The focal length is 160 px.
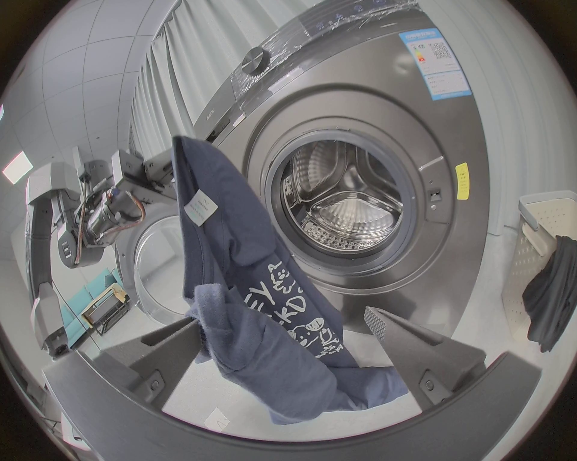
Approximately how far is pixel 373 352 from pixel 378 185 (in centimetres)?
56.5

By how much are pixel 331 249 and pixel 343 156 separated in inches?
12.59

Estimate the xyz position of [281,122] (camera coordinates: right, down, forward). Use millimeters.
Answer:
(-15, -209, 268)

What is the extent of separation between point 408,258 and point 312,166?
0.476 m

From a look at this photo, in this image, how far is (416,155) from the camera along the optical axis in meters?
0.182

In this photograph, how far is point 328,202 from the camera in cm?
63.1

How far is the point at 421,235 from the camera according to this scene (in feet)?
0.760

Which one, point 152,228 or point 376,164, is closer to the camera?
point 152,228

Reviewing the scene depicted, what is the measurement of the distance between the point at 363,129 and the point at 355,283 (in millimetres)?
344

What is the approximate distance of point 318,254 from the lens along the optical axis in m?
0.431

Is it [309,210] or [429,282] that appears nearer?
[429,282]

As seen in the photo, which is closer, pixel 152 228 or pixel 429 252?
pixel 429 252

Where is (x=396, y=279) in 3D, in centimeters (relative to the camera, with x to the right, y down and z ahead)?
(24.1, 11.1, 30.1)

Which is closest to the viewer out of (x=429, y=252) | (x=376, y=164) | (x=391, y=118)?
(x=391, y=118)

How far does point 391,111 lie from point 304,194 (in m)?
0.518

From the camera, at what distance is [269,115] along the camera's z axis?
26.4 cm

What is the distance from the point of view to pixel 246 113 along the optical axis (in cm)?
27.7

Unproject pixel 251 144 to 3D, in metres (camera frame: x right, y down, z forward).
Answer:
(-0.084, -0.195, 0.324)

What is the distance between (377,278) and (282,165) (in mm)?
339

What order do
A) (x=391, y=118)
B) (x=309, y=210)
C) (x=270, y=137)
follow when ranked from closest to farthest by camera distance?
1. (x=391, y=118)
2. (x=270, y=137)
3. (x=309, y=210)

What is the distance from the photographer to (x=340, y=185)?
55.9 centimetres

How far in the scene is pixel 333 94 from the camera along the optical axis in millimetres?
195

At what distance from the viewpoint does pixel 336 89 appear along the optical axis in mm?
188
